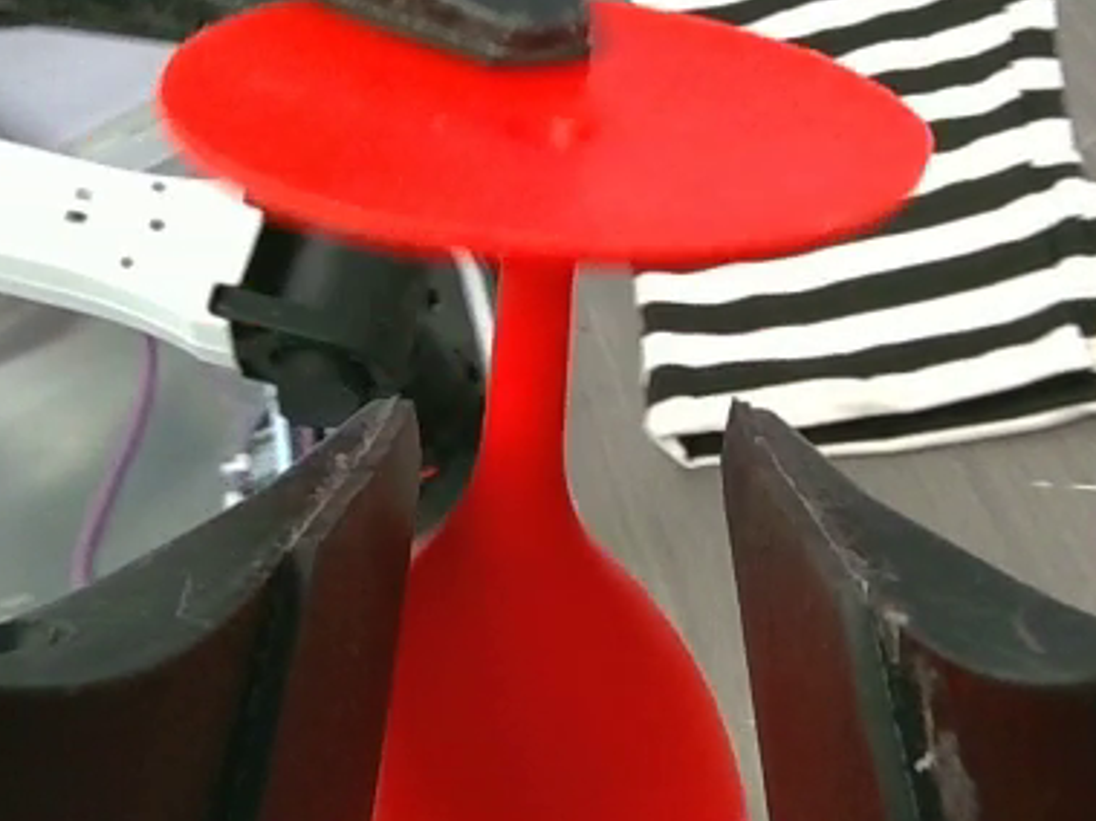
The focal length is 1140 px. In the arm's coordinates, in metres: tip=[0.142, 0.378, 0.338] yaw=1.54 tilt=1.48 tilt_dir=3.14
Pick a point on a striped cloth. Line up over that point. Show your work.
Striped cloth: at (952, 325)
Spot straight below the gripper: (569, 429)
Offset right in the image ≈ 0.067 m
Offset up in the image ≈ 0.190 m
Image right, in the arm's axes = (cos(yaw), sin(yaw)) = (cos(1.54), sin(1.54)) = (0.031, 1.000)
Image up, in the arm's axes = (-sin(yaw), cos(yaw)) = (-1.000, 0.031)
Move = offset right × image right + offset up × image up = 0.067 × (0.031, 1.000) + 0.190 × (-1.000, 0.031) = (-0.188, 0.073) m
Target = tip + move = (0.142, 0.378) + (-0.188, 0.073) = (-0.046, 0.451) m
Length of the move = √((-0.188)² + 0.073²) = 0.202 m
Already lined up (within 0.02 m)? 0.202 ≥ 0.02, so no
